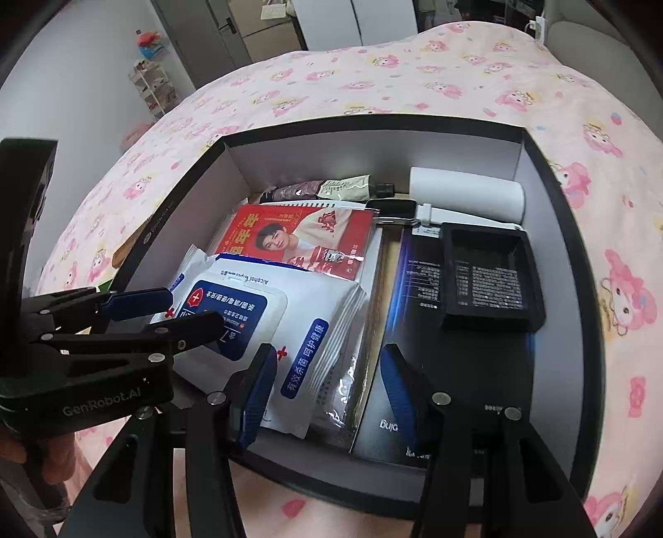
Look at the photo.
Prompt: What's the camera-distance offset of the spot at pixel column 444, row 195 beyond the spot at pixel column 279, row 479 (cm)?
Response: 11.4 centimeters.

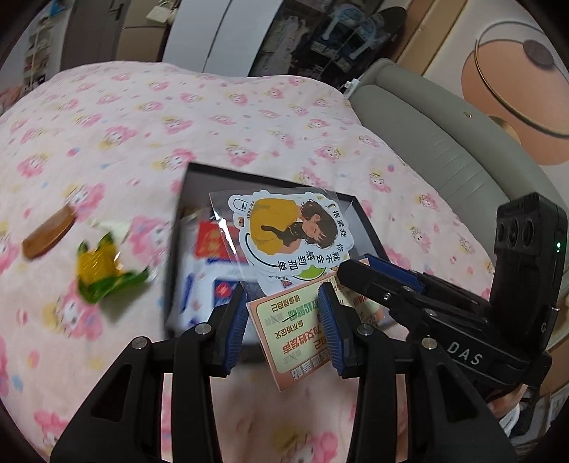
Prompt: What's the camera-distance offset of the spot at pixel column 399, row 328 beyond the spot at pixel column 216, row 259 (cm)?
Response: 5.7 centimeters.

